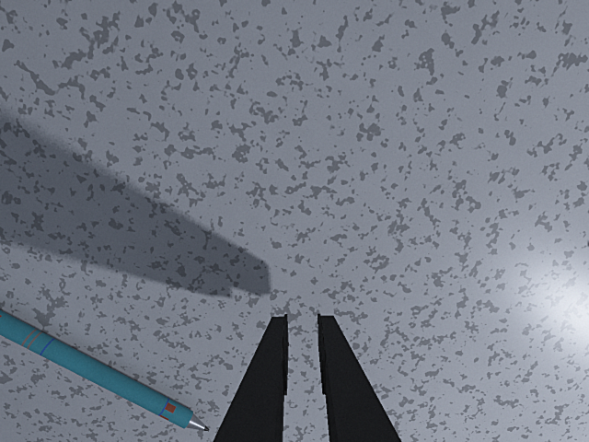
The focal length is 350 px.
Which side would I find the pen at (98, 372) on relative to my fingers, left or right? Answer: left
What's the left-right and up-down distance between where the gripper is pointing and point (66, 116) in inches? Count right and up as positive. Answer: [-3.7, 3.3]
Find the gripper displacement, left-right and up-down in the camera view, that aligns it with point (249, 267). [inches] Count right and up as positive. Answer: [-0.9, 0.8]
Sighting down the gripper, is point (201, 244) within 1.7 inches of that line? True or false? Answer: False
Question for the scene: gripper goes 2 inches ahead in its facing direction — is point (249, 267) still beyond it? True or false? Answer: False
